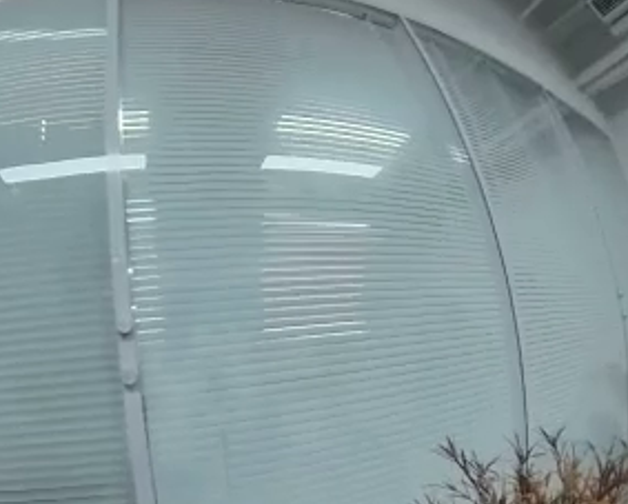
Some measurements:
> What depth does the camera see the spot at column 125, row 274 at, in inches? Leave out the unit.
22.1
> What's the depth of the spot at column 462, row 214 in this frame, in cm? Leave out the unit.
107.2
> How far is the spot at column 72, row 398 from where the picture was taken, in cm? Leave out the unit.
45.2
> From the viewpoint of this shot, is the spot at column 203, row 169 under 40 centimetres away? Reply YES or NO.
NO
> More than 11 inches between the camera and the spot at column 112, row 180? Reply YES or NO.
YES
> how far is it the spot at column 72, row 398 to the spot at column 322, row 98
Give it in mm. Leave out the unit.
985
